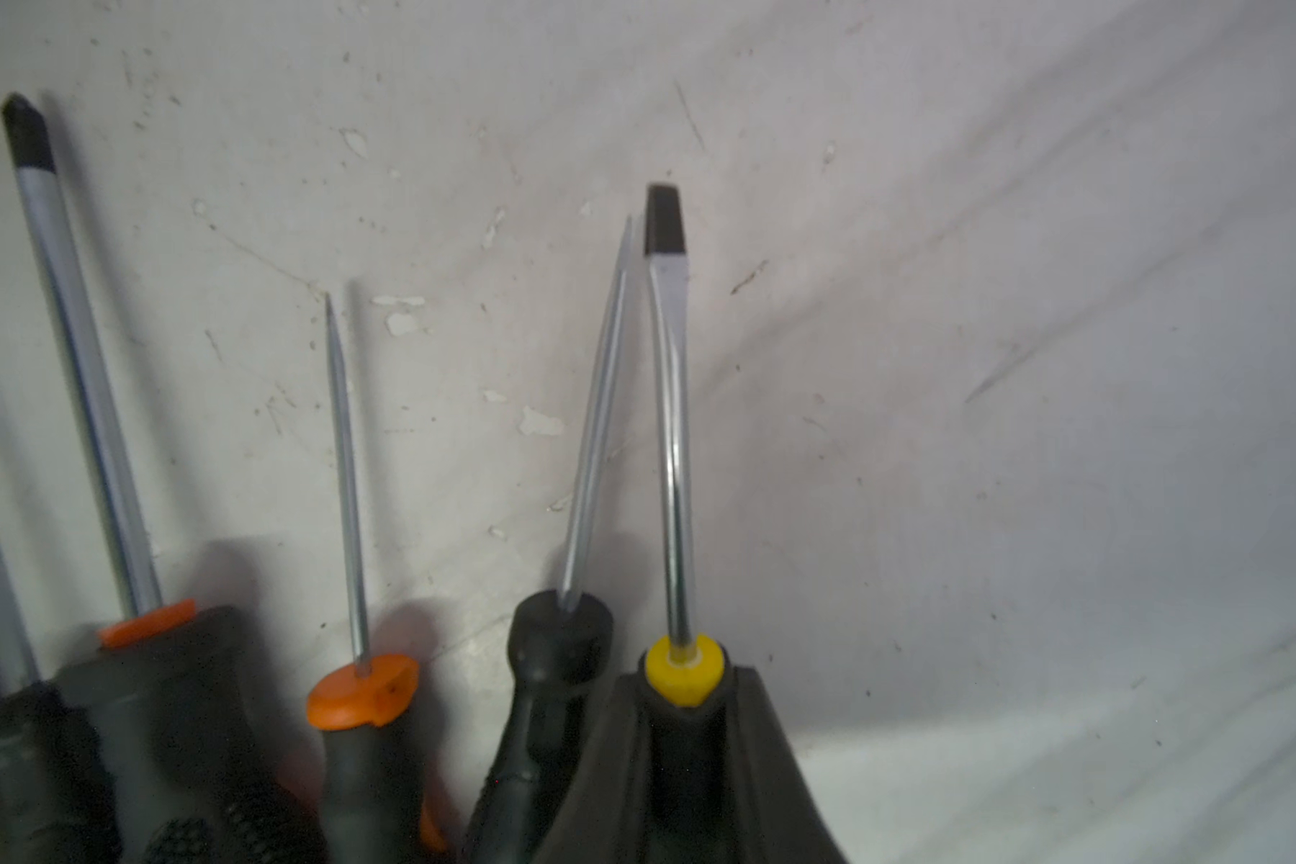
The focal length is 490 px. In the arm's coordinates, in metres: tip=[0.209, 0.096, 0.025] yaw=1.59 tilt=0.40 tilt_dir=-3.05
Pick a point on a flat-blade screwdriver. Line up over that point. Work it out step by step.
Flat-blade screwdriver: pixel (564, 622)
Spot straight below the gripper: (688, 659)
Offset right in the image ≈ -0.025 m
Offset up in the image ≈ 0.014 m
Image right, in the arm's axes = (cos(yaw), sin(yaw)) = (cos(1.59), sin(1.59)) = (-0.019, 1.000)
Image up, in the arm's axes = (-sin(yaw), cos(yaw)) = (-1.000, -0.019)
Move = offset right × image right + offset up × image up = -0.025 × (-0.019, 1.000) + 0.014 × (-1.000, -0.019) = (-0.014, -0.025) m
New position = tip + move = (0.209, 0.096) + (-0.014, -0.025) = (0.195, 0.071) m
Distance to move = √((-0.014)² + (-0.025)²) = 0.029 m
Lined up before moving (within 0.02 m)? 0.029 ≥ 0.02, so no
